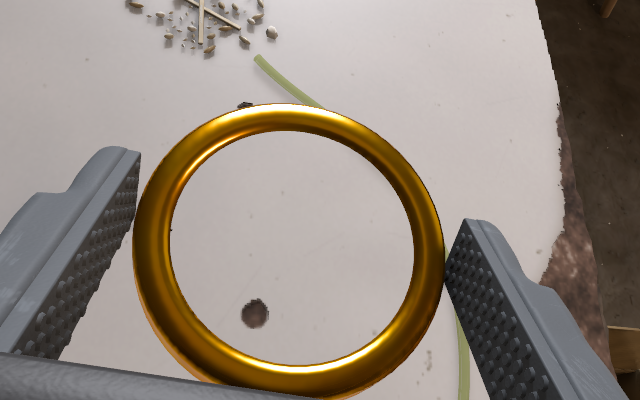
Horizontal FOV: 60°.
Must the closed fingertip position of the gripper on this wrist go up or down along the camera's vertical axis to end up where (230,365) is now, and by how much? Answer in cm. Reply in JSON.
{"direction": "down", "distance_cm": 3.5}

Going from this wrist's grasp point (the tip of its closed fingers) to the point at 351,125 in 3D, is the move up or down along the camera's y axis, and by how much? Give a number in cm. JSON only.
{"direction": "up", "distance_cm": 2.7}

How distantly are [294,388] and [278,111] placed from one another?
7.9cm

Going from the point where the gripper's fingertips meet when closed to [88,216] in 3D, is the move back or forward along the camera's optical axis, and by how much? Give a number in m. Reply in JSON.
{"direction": "back", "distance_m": 0.042}

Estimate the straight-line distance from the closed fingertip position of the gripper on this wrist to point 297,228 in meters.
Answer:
0.159

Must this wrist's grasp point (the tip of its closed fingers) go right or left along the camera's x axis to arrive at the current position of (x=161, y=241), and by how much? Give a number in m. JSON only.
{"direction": "left", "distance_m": 0.036}

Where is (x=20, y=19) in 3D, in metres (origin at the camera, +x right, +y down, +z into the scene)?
(-0.178, -0.107, 0.329)

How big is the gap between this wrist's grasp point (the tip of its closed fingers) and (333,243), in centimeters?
16.1

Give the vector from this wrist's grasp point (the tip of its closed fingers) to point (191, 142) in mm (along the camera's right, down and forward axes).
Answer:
(-31, -21, 3)

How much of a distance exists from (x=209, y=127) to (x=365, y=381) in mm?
81

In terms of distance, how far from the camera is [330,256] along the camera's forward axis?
1.011 feet

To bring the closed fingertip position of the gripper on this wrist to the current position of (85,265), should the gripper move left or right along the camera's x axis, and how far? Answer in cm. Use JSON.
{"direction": "left", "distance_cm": 4.0}

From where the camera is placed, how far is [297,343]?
28.5 centimetres

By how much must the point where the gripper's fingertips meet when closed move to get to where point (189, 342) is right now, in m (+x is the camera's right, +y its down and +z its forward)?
(-0.026, 0.030, -0.019)

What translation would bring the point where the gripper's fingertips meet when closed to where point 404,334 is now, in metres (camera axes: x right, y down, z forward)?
(0.027, 0.031, -0.007)

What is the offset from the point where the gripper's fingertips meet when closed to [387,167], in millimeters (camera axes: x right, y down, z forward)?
(25, -14, 13)

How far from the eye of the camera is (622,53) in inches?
58.66

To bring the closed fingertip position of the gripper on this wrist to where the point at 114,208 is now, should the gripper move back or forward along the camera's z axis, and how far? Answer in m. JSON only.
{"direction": "back", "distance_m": 0.029}

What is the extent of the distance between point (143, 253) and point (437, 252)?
80 millimetres

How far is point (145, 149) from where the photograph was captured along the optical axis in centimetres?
31.2
